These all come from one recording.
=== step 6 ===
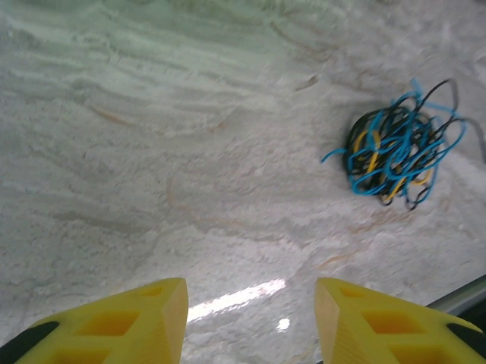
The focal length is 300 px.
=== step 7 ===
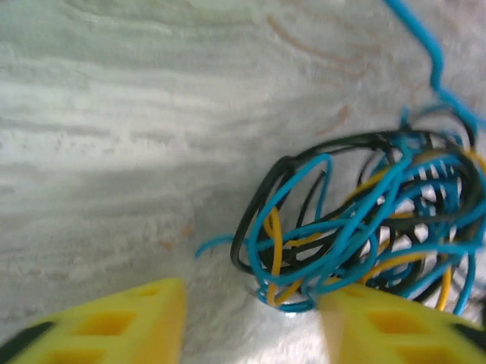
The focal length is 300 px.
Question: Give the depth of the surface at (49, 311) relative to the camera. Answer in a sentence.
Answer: That's 8 centimeters.

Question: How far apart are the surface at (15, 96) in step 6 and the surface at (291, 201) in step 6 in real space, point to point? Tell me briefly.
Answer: 17 centimeters

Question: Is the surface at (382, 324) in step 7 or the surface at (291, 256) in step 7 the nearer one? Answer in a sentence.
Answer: The surface at (382, 324) in step 7 is in front.

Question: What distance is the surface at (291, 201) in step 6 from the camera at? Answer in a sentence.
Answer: I'd estimate 21 centimeters.

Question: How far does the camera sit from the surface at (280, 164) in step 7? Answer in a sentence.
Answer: The depth is 11 centimeters.

